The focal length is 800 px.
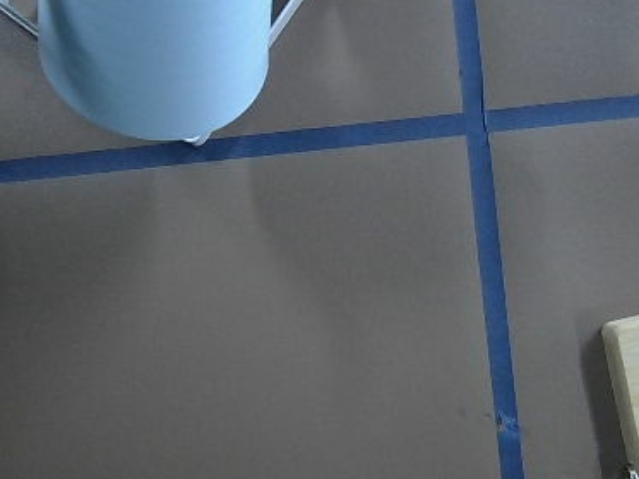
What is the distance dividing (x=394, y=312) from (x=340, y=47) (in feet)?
0.390

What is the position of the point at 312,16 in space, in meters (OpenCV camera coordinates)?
(-0.003, -0.098, 0.352)

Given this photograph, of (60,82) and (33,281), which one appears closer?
(60,82)

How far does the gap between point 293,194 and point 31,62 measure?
128 millimetres

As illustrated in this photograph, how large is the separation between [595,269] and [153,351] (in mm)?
196

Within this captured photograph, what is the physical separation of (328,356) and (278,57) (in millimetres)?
133

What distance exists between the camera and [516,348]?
34.6 cm

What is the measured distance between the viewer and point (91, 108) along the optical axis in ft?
0.812

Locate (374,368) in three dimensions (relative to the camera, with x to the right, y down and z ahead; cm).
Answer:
(2.4, 5.6, 34.6)

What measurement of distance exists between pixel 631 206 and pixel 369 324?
0.412ft

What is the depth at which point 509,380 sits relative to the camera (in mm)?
345

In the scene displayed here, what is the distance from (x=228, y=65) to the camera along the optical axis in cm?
23.7

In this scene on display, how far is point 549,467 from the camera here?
0.344 m

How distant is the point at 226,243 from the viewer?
34.9cm

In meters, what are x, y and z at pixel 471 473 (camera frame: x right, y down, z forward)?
(0.066, 0.102, 0.344)

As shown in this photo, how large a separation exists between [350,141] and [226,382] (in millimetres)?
119

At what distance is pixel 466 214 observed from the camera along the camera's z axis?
1.142ft

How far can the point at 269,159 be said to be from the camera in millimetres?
350

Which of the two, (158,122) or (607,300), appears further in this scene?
(607,300)

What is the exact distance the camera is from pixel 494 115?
1.149 ft
